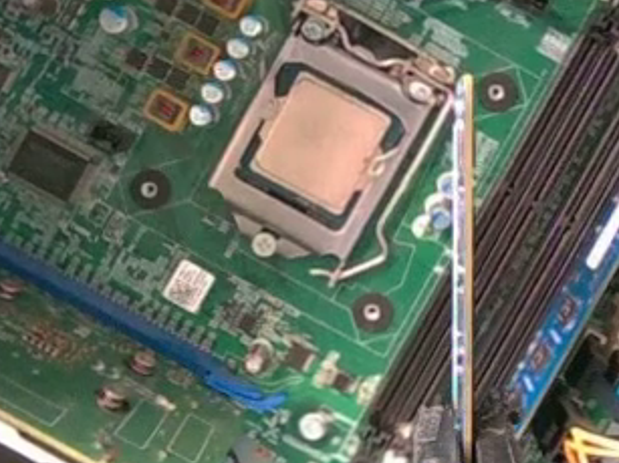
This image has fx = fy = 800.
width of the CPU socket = 4.9 cm
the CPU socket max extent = 6.9 cm
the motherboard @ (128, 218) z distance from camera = 23.6 cm
